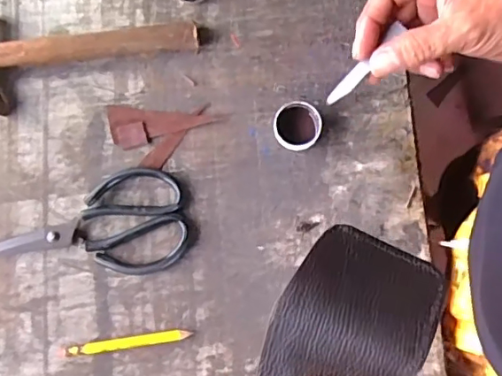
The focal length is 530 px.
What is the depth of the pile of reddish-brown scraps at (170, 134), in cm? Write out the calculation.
Edges: (107, 117), (226, 116)
Actual span ≈ 12.4 cm
Span in the image = √((226 − 107)² + (117 − 116)²) = 119 px
Distance from the camera = focal length × actual span / span in the image = 530 × 12.4 / 119 = 55.2 cm
